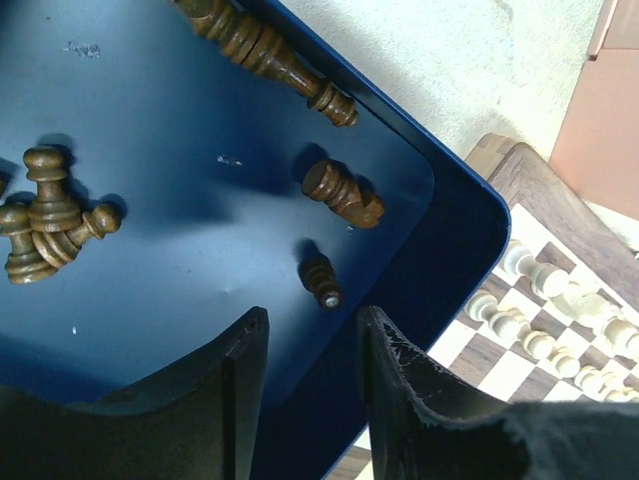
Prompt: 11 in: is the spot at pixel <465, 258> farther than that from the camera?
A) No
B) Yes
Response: A

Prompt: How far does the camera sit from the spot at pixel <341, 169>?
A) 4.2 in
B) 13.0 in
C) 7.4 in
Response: C

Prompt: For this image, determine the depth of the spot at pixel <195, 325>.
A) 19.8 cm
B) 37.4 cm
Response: A

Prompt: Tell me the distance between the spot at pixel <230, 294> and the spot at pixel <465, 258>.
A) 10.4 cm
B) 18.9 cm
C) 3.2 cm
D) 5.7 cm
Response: A

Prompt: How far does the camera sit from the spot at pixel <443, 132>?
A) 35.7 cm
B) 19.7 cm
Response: B

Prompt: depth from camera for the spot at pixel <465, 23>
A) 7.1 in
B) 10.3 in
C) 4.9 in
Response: A

